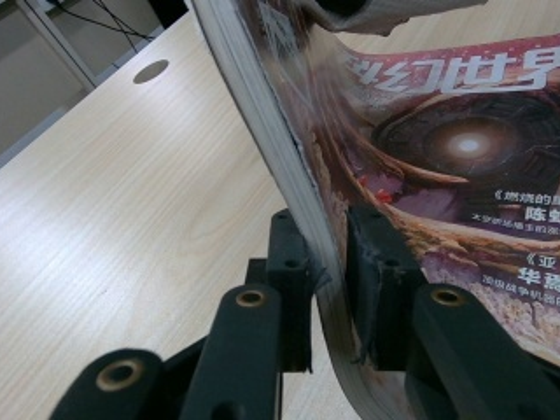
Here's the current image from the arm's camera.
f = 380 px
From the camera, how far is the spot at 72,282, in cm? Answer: That's 26.4 centimeters.
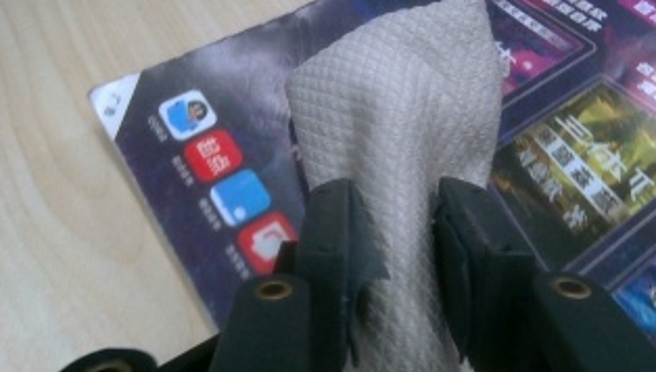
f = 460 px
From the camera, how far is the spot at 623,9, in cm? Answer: That's 14.9 centimeters.
